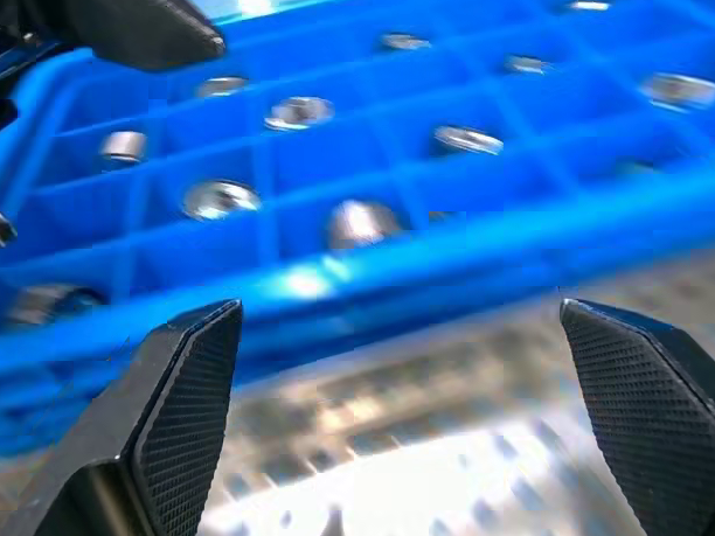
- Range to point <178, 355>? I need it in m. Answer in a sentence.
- Point <178, 355> sits 0.072 meters from the camera.
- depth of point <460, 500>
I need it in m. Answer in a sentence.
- Looking through the camera, point <460, 500> is about 0.149 meters away.
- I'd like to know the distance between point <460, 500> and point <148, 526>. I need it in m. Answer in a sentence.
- A straight line from point <460, 500> to point <148, 526> would be 0.115 meters long.
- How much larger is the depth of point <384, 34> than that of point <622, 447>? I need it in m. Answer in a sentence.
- How much farther point <384, 34> is than point <622, 447> from the camera: 0.203 meters.
